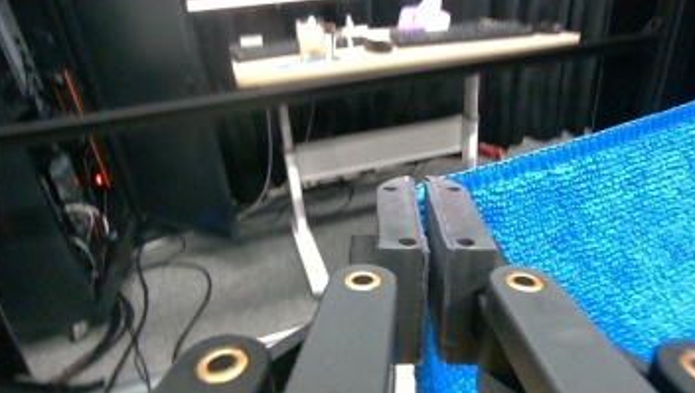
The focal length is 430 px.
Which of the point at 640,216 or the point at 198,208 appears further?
the point at 198,208

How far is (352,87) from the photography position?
956mm

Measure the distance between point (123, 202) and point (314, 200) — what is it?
78.1 centimetres

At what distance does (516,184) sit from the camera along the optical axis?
5.44 inches

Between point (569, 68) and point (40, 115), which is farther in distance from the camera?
point (569, 68)

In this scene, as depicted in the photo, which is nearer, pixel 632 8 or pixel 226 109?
pixel 226 109

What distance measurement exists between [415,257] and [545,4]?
2.42 metres

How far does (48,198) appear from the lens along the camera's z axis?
3.836 ft

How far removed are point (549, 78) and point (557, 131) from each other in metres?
0.34

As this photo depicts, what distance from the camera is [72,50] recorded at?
152.8 cm

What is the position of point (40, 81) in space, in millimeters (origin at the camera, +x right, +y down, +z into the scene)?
(-1057, -396, 1537)

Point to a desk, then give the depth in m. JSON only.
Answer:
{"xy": [397, 54], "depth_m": 1.166}

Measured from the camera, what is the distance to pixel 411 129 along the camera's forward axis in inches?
66.29

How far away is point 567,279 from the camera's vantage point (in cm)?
14.8

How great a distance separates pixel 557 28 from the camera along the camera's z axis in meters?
1.22

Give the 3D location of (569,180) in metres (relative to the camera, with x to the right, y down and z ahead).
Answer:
(0.080, -0.006, 0.148)

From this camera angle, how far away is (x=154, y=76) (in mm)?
1381

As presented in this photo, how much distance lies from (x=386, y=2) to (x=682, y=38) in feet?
3.39
